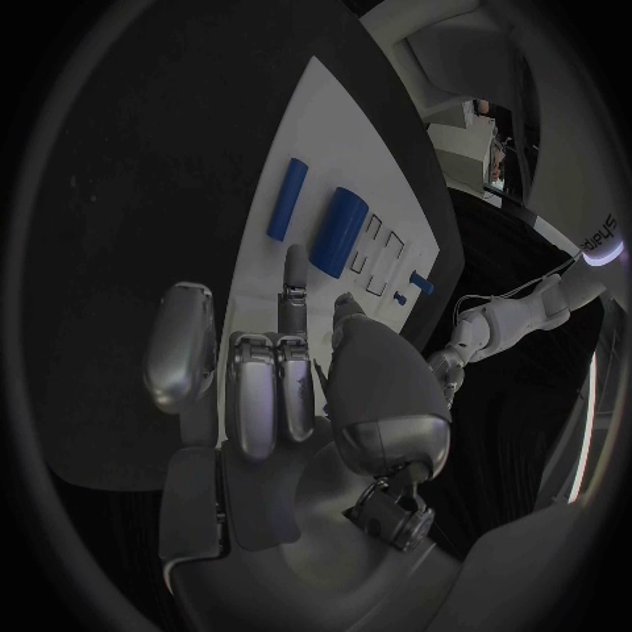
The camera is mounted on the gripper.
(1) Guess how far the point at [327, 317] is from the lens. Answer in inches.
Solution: Estimated at 8 inches.
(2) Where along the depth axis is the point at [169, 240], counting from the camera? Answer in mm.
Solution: It's about 99 millimeters away.
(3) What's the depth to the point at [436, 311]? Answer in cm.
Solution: 53 centimeters.
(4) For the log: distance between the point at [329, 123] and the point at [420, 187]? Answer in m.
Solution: Around 0.18 meters, point to point.
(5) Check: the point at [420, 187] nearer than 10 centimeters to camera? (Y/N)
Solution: N.
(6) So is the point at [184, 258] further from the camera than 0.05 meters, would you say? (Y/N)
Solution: Y.
